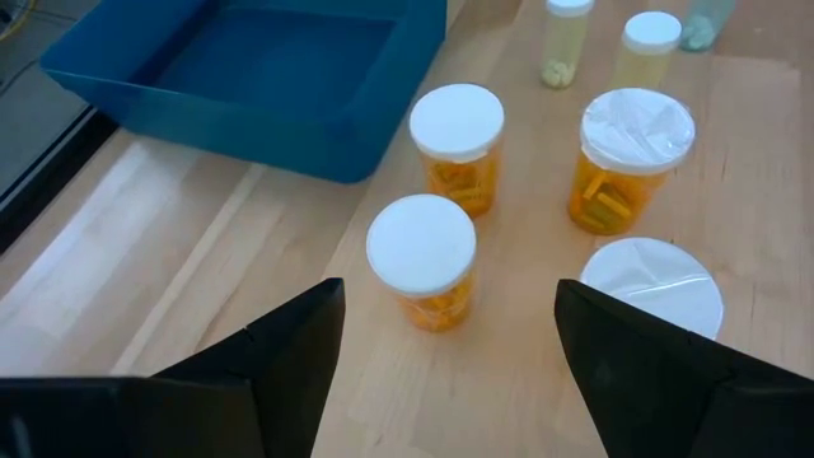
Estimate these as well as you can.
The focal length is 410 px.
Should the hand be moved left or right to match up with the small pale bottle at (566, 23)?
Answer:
right
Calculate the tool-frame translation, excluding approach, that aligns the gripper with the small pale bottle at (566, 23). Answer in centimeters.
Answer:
8.2 centimeters to the right, then 9.0 centimeters up
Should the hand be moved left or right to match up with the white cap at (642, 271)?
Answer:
right
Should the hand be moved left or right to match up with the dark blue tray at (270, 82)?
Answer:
left
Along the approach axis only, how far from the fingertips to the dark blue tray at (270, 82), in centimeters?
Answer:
26.8 centimeters
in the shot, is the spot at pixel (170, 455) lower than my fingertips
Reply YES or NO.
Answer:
YES
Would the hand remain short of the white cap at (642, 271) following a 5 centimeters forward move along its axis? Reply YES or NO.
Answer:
NO
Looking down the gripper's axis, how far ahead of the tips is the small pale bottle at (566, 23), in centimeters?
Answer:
17.6 centimeters
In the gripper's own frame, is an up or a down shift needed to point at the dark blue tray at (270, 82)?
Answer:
up
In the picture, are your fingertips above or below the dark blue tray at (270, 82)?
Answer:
below
